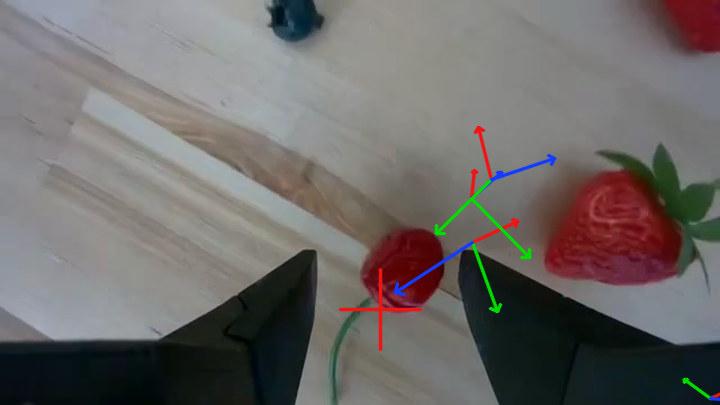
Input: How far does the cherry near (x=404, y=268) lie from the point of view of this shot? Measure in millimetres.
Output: The cherry near (x=404, y=268) appears at a camera distance of 103 millimeters.
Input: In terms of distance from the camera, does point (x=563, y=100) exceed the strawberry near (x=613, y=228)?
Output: Yes.
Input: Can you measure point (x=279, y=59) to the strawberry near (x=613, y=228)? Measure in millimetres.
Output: The actual distance between point (x=279, y=59) and the strawberry near (x=613, y=228) is close to 115 millimeters.
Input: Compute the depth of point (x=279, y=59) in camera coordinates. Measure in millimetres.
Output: In camera coordinates, point (x=279, y=59) has a depth of 128 millimeters.
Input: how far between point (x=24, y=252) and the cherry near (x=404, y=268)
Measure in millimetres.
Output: The distance of point (x=24, y=252) from the cherry near (x=404, y=268) is about 144 millimeters.
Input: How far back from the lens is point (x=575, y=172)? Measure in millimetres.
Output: The distance from the camera to point (x=575, y=172) is 117 millimeters.
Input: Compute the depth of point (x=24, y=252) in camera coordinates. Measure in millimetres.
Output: Point (x=24, y=252) appears at a camera distance of 137 millimeters.
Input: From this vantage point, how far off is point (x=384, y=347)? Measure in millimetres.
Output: Along the camera's viewing axis, point (x=384, y=347) is 125 millimeters out.
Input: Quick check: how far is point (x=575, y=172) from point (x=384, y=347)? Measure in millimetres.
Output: Between point (x=575, y=172) and point (x=384, y=347), the distance is 86 millimeters.
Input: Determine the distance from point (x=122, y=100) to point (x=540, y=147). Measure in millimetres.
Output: Measured point to point, point (x=122, y=100) and point (x=540, y=147) are 150 millimeters apart.
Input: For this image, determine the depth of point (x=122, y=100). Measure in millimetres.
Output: The estimated depth of point (x=122, y=100) from the camera is 134 millimeters.
